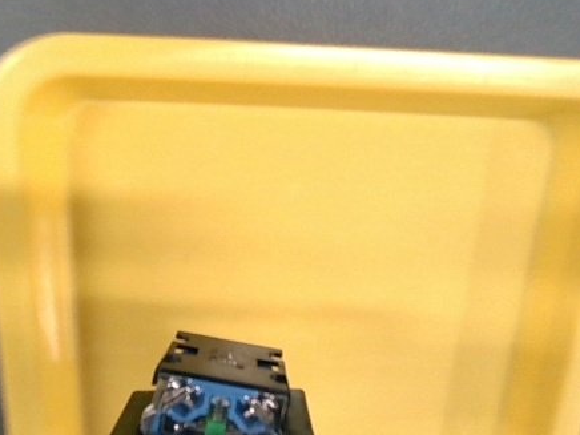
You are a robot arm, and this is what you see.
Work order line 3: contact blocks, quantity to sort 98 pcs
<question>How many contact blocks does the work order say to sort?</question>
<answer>The work order says to sort 98 pcs.</answer>
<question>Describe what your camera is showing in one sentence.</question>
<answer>A yellow tray with rounded corners sits on a dark grey surface, with a black and blue component with metal screws and a green part at the bottom of the view.</answer>
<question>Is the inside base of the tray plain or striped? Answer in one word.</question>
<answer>Plain</answer>
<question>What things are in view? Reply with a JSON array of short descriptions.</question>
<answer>["yellow tray", "black and blue component with metal screws", "dark grey surface"]</answer>
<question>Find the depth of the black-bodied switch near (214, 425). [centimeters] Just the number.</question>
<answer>12.0</answer>
